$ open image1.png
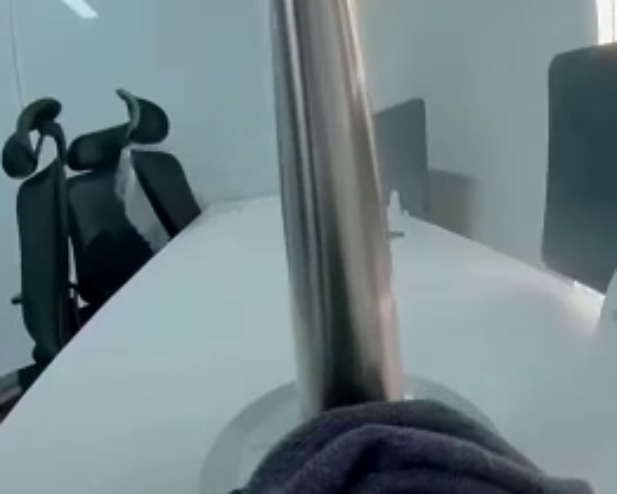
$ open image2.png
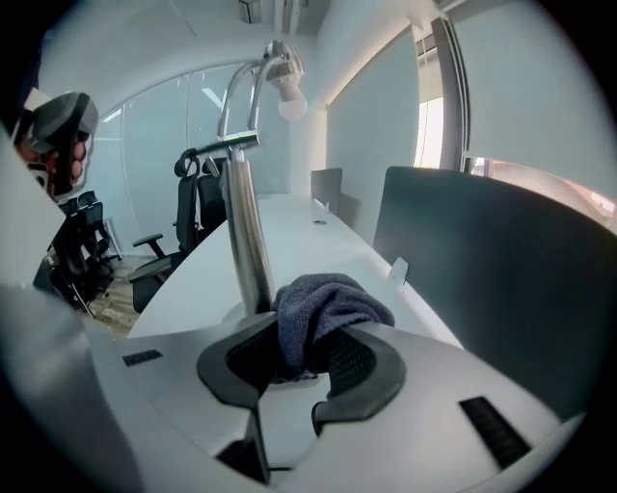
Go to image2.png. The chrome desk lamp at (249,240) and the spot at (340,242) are 43.8 centimeters apart.
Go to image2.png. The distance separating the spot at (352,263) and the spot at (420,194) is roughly 24.6 centimeters.
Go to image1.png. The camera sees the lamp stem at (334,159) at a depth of 10.3 centimeters.
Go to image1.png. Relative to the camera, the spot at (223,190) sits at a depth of 174.9 centimeters.
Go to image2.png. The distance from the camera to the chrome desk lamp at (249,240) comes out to 12.1 centimeters.
